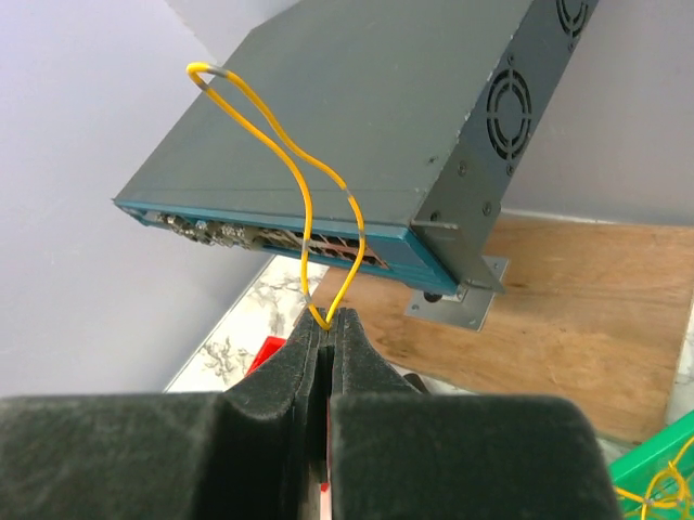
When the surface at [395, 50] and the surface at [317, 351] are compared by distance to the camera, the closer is the surface at [317, 351].
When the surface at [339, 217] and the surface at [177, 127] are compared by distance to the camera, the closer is the surface at [339, 217].
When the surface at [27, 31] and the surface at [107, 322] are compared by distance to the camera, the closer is the surface at [27, 31].
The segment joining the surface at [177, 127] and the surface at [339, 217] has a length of 394 millimeters.
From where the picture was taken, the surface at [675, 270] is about 385 millimeters away.
